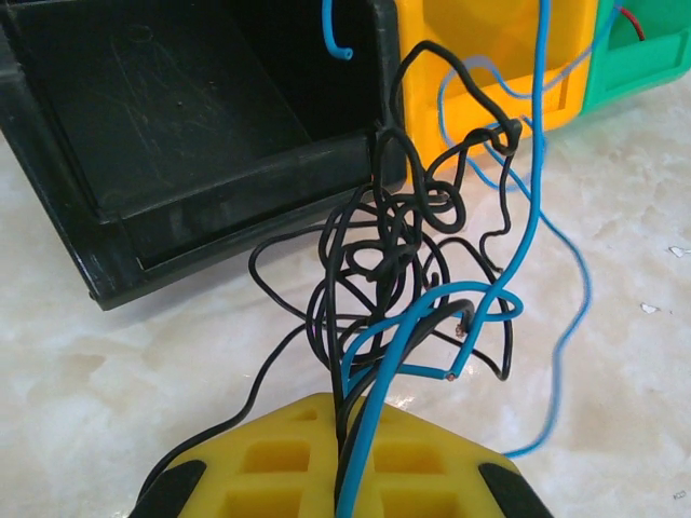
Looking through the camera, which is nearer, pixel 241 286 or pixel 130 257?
pixel 130 257

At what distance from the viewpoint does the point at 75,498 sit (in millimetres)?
126

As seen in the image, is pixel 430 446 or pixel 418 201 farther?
pixel 418 201

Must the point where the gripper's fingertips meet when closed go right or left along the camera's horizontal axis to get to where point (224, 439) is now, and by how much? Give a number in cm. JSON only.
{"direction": "left", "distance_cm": 2.0}

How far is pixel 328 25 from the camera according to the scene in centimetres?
15.6

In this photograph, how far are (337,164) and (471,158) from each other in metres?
0.106

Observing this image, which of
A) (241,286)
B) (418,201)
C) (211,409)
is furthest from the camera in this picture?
(241,286)

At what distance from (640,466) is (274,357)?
0.522ft

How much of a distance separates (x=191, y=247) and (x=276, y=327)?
0.048m

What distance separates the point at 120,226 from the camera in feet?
0.390

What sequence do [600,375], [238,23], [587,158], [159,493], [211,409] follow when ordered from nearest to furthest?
[159,493] < [211,409] < [600,375] < [238,23] < [587,158]

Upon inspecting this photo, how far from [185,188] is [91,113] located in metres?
0.087

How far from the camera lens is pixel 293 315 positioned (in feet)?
0.550

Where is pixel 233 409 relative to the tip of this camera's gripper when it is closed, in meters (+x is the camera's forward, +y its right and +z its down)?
(0.054, -0.037, 0.017)

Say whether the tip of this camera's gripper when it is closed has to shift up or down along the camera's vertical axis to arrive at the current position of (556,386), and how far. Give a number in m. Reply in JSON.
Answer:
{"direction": "down", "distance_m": 0.020}

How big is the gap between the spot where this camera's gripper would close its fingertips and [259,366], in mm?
69

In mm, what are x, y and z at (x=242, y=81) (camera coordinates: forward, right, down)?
(210, -48, -90)

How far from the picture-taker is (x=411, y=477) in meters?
0.060

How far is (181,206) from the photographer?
5.12 inches

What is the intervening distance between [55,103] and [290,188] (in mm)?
117

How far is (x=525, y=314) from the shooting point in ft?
0.640

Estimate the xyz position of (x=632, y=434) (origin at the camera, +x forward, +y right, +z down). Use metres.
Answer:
(0.181, 0.127, 0.074)

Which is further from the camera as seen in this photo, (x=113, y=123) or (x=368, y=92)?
(x=113, y=123)

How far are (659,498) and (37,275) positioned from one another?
0.256 metres

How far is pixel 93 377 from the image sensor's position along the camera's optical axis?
141 millimetres

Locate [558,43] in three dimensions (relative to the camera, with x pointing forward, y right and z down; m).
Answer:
(0.210, 0.110, -0.110)

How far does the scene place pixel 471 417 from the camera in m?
0.167
